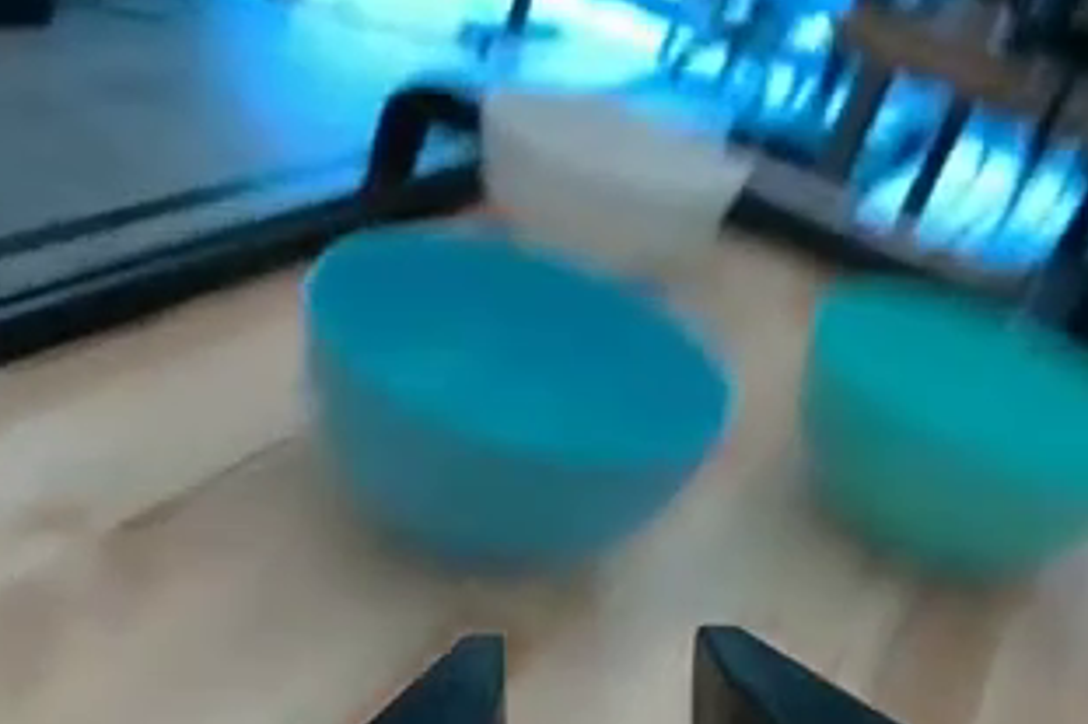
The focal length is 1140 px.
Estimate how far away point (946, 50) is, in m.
1.80
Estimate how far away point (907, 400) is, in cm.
52.0
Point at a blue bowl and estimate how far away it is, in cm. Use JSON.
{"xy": [523, 396], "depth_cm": 45.0}
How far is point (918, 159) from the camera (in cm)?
294.6
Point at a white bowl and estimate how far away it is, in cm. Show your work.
Position in the image: (613, 187)
Opposite edges: (483, 136), (718, 225)
Size in pixels = sqrt((718 - 483)**2 + (225 - 136)**2) = 251 px
Actual size ~ 13.4 cm
Distance from the camera = focal length * actual size / size in pixels = 1140 * 13.4 / 251 = 60.9 cm
